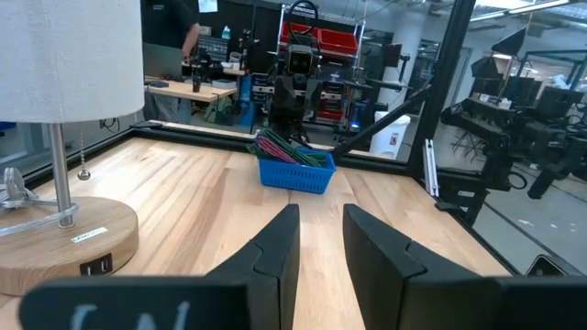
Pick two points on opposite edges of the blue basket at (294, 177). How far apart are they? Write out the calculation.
True size: about 14.0 cm
Edge pixels: (259, 163), (332, 174)
Apparent size = sqrt((332 - 259)^2 + (174 - 163)^2) = 74 px
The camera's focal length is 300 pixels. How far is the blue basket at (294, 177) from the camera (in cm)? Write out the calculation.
Distance = focal length * true size / apparent size = 300 * 14.0 / 74 = 56.8 cm
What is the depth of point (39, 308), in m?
0.035
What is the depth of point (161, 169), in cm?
58.3
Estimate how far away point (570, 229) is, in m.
2.700
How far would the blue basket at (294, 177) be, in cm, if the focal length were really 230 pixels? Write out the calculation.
Distance = focal length * true size / apparent size = 230 * 14.0 / 74 = 43.5 cm
